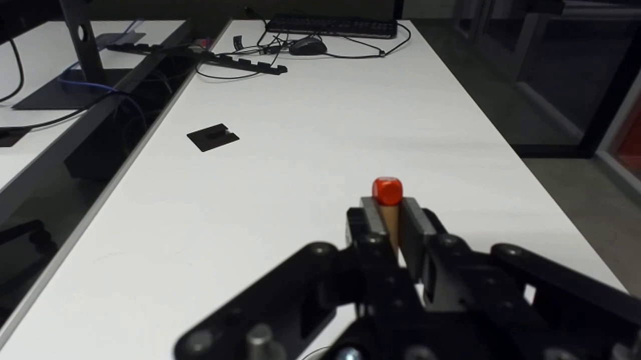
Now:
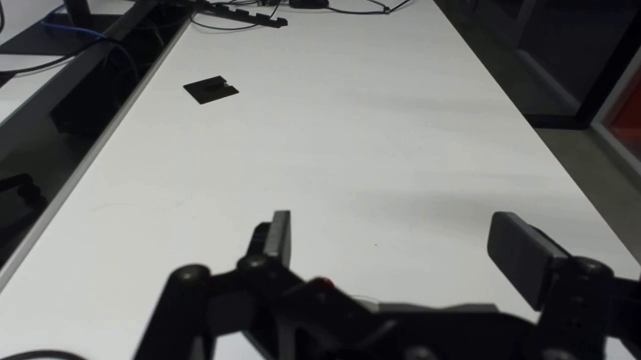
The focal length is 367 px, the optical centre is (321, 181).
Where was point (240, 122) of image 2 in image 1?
[240, 168]
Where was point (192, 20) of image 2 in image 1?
[197, 71]
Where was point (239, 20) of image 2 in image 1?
[241, 69]
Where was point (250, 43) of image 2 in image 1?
[252, 90]
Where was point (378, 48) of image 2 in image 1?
[374, 91]
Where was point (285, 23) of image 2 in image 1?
[285, 70]
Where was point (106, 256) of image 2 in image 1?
[107, 305]
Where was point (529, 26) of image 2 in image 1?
[527, 60]
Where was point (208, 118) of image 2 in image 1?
[209, 165]
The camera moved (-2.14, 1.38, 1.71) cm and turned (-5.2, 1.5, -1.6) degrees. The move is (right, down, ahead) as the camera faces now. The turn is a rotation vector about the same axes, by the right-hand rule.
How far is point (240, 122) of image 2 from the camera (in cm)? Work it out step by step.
Same point in image 1: (240, 168)
Lens distortion: small
With the camera's turn undone = (240, 168) rotated by (5.2, -1.5, 1.6) degrees = (230, 132)
Disparity in x = 230 - 240 = -10 px
Pixels from centre = 230 - 321 = -91 px
Depth = (focal length × move right - pixels from centre × move ahead) / disparity = (367 × (-2.14) - (-91) × 1.71) / (-10) = (-785.38 - (-155.61)) / (-10) = -629.77 / (-10) = 63.0 cm
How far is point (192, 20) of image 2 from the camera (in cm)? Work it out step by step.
Same point in image 1: (197, 71)
Lens distortion: small
With the camera's turn undone = (197, 71) rotated by (5.2, -1.5, 1.6) degrees = (186, 29)
Disparity in y = 29 - 20 = 9 px, too small to triangulate
Estimated depth ≈ 93.5 cm
